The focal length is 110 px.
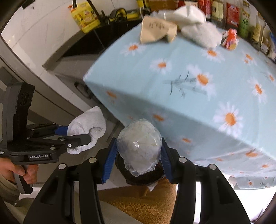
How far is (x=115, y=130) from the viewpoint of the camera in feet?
3.603

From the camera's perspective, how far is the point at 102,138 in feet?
3.613

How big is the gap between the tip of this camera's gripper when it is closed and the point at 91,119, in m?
0.086

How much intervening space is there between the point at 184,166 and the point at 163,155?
0.094 ft

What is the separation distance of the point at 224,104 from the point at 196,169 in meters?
0.110

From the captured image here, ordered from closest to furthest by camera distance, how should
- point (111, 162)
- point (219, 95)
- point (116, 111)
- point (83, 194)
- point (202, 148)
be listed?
point (83, 194), point (111, 162), point (219, 95), point (202, 148), point (116, 111)

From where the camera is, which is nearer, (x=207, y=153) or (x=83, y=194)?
(x=83, y=194)

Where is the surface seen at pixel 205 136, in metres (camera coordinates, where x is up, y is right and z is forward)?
(-0.036, 0.113, 0.144)

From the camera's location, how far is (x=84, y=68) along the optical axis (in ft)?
0.797

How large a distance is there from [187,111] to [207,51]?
163 millimetres

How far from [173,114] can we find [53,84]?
0.725 metres

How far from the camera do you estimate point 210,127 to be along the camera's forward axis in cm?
11.5

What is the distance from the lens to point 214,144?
0.499 feet

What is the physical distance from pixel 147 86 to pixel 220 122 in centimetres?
11.9

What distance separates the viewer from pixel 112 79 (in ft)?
0.619

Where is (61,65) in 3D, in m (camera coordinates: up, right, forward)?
(0.211, -0.324, 0.335)

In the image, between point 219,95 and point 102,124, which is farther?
point 102,124

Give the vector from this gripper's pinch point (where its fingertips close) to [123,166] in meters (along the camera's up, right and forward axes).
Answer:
(-0.209, -0.064, 0.328)

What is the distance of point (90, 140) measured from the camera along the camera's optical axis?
0.155 m

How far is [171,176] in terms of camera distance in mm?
66

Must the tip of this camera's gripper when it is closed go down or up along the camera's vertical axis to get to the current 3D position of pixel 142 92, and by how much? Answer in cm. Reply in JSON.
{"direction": "up", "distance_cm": 7.0}

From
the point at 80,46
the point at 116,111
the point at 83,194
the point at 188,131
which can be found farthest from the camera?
the point at 80,46

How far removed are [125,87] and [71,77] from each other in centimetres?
20.5

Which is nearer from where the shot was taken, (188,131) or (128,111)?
(188,131)

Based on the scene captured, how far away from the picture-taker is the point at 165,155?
0.290 ft

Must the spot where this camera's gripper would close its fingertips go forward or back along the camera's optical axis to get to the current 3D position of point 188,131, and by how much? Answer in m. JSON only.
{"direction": "forward", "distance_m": 0.040}

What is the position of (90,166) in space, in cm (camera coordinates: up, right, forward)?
(-4.0, -3.5, 6.8)
